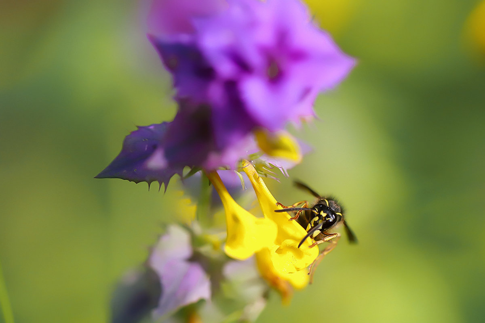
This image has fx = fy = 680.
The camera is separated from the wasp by ten centimetres.
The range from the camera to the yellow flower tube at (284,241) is nine centimetres.
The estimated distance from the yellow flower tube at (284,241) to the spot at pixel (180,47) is three centimetres.
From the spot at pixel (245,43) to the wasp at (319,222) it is four centimetres.
